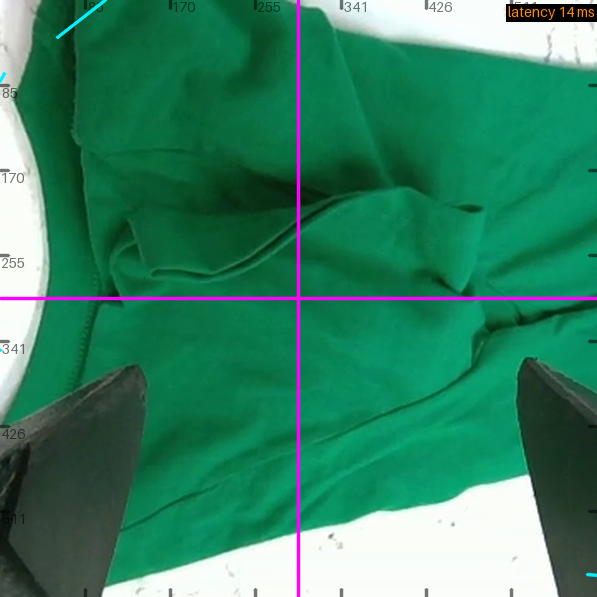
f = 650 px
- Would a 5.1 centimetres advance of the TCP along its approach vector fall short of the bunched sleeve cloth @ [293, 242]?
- Yes
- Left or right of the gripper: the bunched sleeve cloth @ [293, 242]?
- Left
